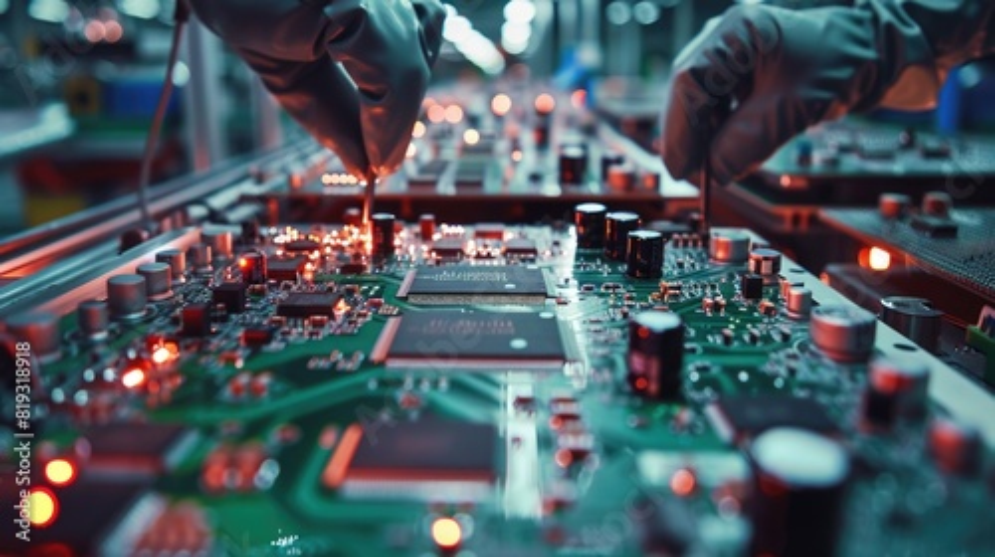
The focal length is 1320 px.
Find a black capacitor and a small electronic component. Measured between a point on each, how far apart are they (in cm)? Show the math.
Black capacitor: at (655, 355), depth: about 34.9 cm
Small electronic component: at (472, 341), depth: about 38.3 cm
Gap across the image: about 4.9 cm
Depth gap = 38.3 - 34.9 = 3.4 cm
Total distance = sqrt(gap across the image^2 + depth gap^2) = sqrt(4.9^2 + 3.4^2) = 6.0 cm
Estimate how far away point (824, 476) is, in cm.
27.6
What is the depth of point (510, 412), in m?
0.340
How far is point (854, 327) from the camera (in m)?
0.370
